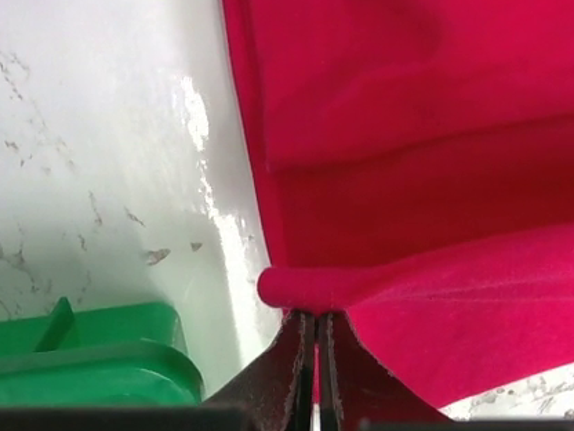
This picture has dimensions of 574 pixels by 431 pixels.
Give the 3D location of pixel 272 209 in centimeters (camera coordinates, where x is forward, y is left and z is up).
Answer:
(20.1, 0.5, 0.2)

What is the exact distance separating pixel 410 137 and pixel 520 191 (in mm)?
52

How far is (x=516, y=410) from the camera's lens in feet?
0.79

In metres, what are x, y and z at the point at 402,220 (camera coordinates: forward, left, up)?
(0.209, -0.045, -0.002)

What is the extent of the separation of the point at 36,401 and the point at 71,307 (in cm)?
6.4

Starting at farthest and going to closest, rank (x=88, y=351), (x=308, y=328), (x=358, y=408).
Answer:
(x=88, y=351) → (x=308, y=328) → (x=358, y=408)

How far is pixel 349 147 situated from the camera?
0.638 feet

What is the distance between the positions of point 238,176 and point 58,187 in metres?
0.06

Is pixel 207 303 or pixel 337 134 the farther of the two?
pixel 207 303

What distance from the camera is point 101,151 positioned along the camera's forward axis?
190 millimetres

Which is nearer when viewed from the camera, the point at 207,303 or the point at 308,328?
the point at 308,328

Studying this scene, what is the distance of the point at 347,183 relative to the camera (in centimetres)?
20.1

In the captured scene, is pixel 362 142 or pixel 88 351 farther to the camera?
pixel 362 142

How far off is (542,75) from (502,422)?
0.628 ft

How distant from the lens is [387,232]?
0.21m

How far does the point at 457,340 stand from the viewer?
0.735ft

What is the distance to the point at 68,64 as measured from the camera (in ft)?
0.59

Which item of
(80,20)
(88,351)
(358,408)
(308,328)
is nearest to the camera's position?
(358,408)

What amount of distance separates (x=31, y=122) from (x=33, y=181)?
0.81 inches

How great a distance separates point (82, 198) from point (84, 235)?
14 millimetres

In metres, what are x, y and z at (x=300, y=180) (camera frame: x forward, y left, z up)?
(0.199, -0.005, 0.013)

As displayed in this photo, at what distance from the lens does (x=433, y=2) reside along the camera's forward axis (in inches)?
7.08

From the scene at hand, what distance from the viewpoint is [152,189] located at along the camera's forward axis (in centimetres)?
19.6
